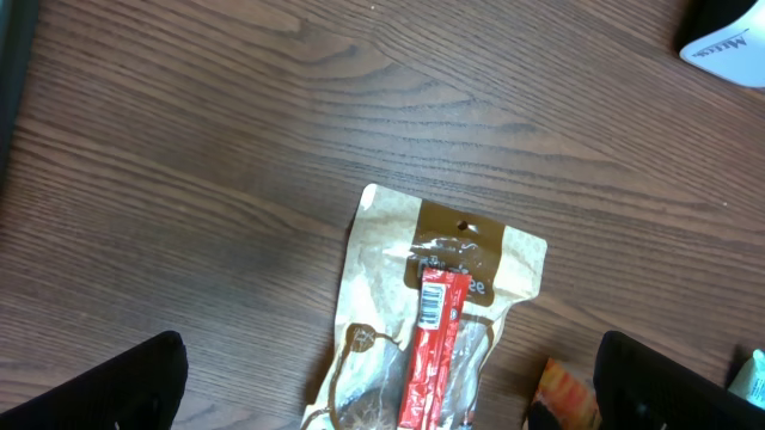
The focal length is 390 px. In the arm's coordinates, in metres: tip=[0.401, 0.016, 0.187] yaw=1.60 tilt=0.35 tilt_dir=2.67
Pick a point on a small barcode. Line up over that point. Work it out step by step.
Small barcode: pixel (432, 299)
Where the gripper would land: (338, 222)
Offset right in the picture ≈ 0.062 m
Offset up in the picture ≈ -0.047 m
Picture right, in the arm's axes = (cos(yaw), sin(yaw)) = (cos(1.60), sin(1.60)) = (-0.029, 1.000)
Picture up, in the arm's axes = (-sin(yaw), cos(yaw)) = (-1.000, -0.029)
Move = offset right * picture right + offset up * picture up = 0.062 * (-0.029, 1.000) + (-0.047) * (-1.000, -0.029) = (0.045, 0.063) m
New position = tip + move = (0.401, 0.016) + (0.045, 0.063) = (0.446, 0.079) m
Length of the move = sqrt(0.045^2 + 0.063^2) = 0.077 m
Lined up already (within 0.02 m)? 0.077 >= 0.02, so no
